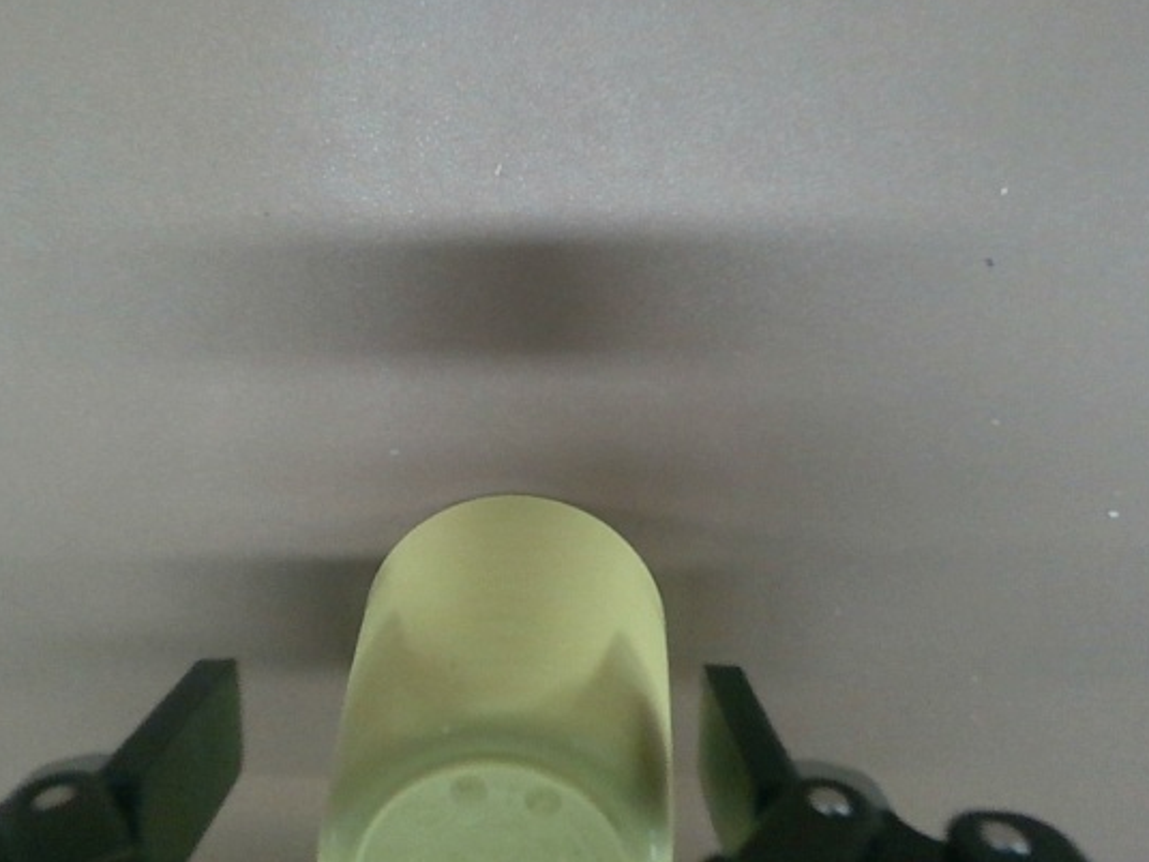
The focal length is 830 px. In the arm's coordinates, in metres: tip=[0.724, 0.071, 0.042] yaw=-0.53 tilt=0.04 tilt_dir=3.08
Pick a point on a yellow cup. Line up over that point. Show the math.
Yellow cup: pixel (496, 727)
Going straight down, the gripper lands at: (478, 689)
Offset right in the image ~ 0.007 m
Offset up in the image ~ 0.012 m, after correcting for the viewing angle (in raw pixels, the point is below the landing spot)
Image right, in the arm's axes = (cos(yaw), sin(yaw)) = (cos(-0.53), sin(-0.53)) = (0.863, -0.506)
Image up, in the arm's axes = (-sin(yaw), cos(yaw)) = (0.506, 0.863)
Move = offset right * image right + offset up * image up = 0.007 * (0.863, -0.506) + 0.012 * (0.506, 0.863) = (0.012, 0.007) m
Target = tip + move = (0.724, 0.071) + (0.012, 0.007) = (0.736, 0.078) m
Length of the move = sqrt(0.012**2 + 0.007**2) = 0.014 m
Lined up to begin with (within 0.02 m)? 0.014 < 0.02, so yes
